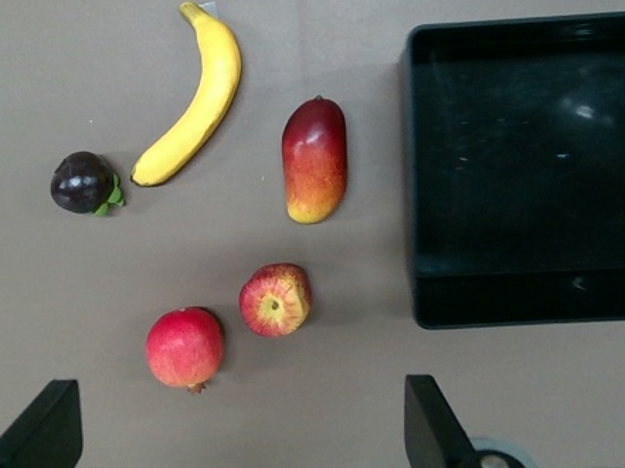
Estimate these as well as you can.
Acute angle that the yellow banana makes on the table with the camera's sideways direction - 73°
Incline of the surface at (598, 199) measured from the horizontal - 1°
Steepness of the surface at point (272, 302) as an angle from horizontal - 5°
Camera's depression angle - 78°
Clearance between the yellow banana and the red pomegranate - 12.7 cm
